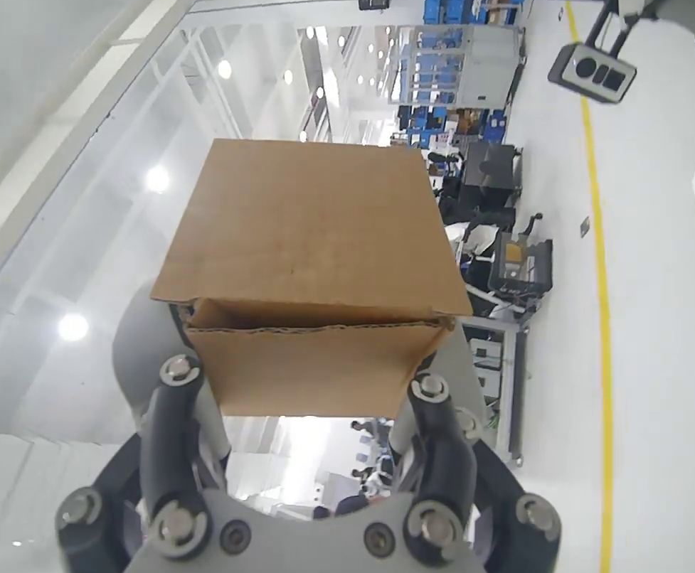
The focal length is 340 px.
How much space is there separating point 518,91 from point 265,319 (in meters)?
6.442

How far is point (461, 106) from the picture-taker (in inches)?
230.37

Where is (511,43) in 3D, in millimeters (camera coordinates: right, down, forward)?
(2407, -3557, 5191)

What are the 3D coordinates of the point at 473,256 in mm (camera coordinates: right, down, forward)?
(1235, -288, 3514)

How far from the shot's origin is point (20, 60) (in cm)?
324.5

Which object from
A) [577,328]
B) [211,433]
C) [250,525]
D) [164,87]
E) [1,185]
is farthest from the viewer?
[164,87]

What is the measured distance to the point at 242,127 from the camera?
6.844 meters

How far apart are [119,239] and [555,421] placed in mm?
5633

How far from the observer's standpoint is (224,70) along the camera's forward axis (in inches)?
248.20

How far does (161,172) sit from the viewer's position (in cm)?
538.0

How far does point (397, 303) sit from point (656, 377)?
2.015 metres

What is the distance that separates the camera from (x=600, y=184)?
7.905ft

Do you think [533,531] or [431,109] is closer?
[533,531]

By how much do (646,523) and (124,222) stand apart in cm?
609.9

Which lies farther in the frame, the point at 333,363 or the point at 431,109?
the point at 431,109

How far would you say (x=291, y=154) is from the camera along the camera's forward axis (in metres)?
0.125

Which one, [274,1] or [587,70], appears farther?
[274,1]

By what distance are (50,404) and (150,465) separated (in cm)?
573.0

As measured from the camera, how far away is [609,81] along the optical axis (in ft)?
1.062

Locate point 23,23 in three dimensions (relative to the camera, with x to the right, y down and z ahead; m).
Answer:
(-3.571, -2.966, 3.187)

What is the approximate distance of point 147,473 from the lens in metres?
0.063

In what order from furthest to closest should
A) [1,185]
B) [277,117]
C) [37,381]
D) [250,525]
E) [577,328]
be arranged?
[277,117], [37,381], [1,185], [577,328], [250,525]

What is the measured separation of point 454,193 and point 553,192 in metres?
1.281
